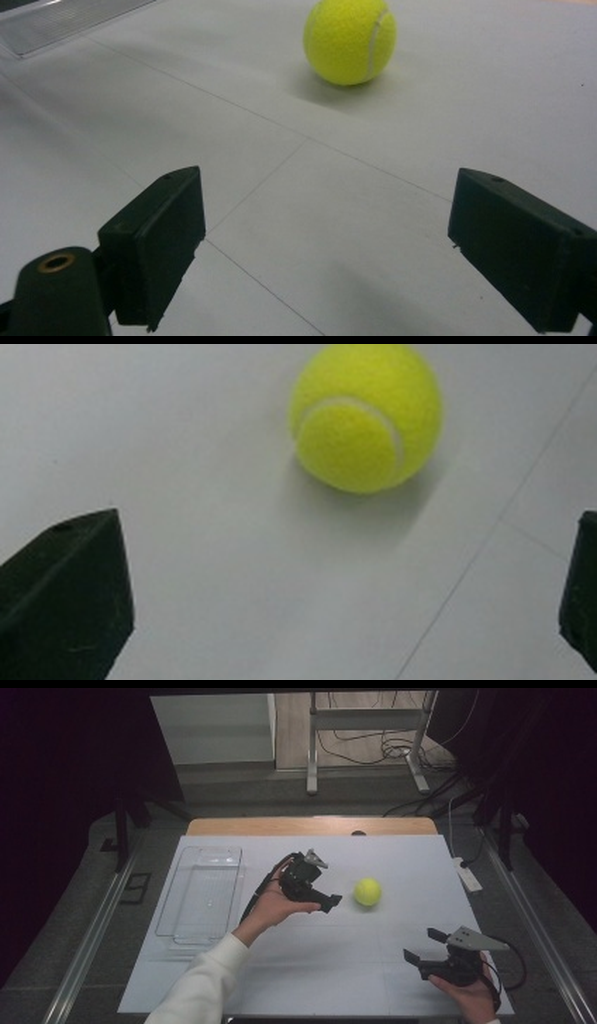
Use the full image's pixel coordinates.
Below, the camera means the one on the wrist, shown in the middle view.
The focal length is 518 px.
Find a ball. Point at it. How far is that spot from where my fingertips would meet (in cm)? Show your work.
Where the fingertips would meet: pixel (336, 559), depth ~ 10.8 cm
Ball: pixel (364, 411), depth ~ 19.7 cm
Ahead = object depth - fingertip depth = 19.7 - 10.8 = 8.9 cm
Right of the fingertips ~ 1.5 cm
Down from the fingertips ~ -6.1 cm
Total distance = sqrt(ahead**2 + right**2 + down**2) = sqrt(8.9**2 + 1.5**2 + (-6.1)**2) = 10.9 cm
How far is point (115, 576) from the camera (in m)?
0.093
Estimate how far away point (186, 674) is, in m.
0.210
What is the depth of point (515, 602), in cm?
23.5
